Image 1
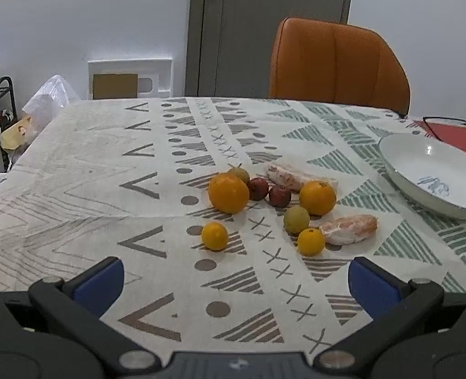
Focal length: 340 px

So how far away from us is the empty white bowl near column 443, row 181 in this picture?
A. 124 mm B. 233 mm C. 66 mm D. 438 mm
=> D. 438 mm
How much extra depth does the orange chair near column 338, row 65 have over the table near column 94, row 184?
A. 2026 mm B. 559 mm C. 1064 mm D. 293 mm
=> B. 559 mm
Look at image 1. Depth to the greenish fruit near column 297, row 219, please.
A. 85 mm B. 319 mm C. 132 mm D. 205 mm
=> B. 319 mm
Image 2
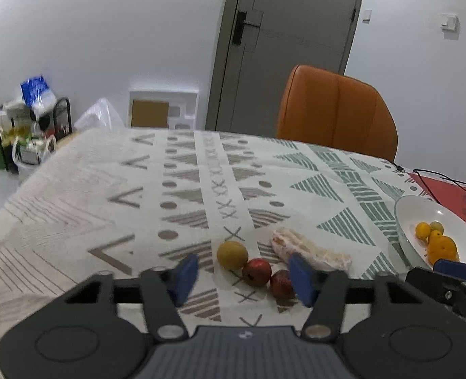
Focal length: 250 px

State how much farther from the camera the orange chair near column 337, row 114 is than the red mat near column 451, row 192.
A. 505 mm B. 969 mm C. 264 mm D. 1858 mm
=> C. 264 mm
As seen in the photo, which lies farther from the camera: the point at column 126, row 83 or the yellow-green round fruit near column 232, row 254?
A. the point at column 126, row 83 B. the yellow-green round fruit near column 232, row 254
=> A. the point at column 126, row 83
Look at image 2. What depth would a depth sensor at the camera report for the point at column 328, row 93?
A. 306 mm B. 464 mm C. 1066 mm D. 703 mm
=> D. 703 mm
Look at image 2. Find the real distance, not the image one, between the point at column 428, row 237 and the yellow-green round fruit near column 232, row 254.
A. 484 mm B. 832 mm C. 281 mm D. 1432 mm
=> C. 281 mm
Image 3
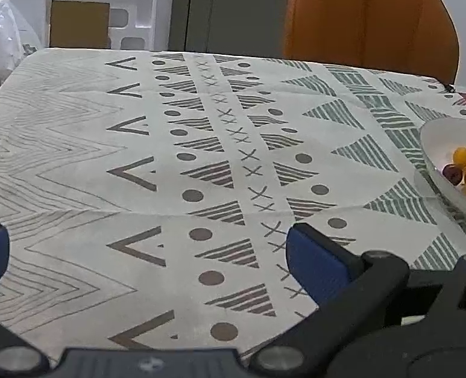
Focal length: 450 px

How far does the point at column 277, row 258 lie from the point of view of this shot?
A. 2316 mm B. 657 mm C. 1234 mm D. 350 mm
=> D. 350 mm
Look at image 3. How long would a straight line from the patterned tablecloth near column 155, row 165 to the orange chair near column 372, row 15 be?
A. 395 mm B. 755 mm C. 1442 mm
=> B. 755 mm
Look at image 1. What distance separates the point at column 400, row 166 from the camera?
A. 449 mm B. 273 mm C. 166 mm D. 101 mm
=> A. 449 mm
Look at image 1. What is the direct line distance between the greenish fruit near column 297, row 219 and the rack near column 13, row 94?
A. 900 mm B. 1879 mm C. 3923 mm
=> B. 1879 mm
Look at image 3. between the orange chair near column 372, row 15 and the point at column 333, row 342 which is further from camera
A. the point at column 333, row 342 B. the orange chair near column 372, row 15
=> B. the orange chair near column 372, row 15
